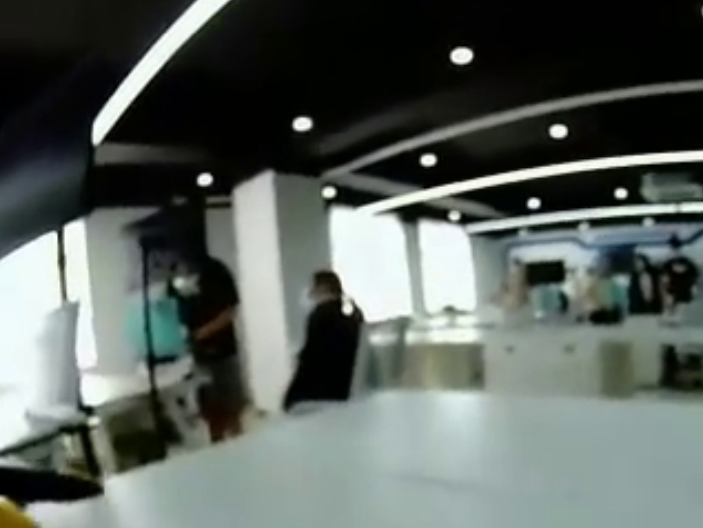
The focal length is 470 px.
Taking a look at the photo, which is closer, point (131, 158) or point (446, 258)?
point (131, 158)

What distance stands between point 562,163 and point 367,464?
14.699ft

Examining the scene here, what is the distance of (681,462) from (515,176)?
455.5 cm

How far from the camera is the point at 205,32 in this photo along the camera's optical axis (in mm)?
2460

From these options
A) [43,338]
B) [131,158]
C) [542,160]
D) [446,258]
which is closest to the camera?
[43,338]

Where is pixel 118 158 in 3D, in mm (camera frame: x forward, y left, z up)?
(3648, 1965, 1005)

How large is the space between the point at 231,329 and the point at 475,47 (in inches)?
91.58

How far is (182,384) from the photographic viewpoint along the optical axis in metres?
2.230

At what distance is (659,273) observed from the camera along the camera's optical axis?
4059 millimetres

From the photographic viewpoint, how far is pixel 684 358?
3.389 metres

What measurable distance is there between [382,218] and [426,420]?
14.816 ft

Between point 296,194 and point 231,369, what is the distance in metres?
2.052

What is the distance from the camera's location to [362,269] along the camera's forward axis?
518.7 centimetres

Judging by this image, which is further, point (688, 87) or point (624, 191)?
point (624, 191)

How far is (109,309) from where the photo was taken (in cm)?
395.4

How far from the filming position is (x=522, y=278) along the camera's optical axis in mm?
4835

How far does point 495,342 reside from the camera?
2690 mm

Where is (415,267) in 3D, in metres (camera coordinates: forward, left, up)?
(5.133, -0.695, -0.030)

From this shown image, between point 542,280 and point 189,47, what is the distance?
13.261 ft

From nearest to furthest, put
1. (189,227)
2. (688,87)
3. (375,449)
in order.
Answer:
(375,449)
(189,227)
(688,87)

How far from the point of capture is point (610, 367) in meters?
2.386

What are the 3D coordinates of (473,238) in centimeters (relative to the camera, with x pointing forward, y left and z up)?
(537.8, -139.6, 32.8)
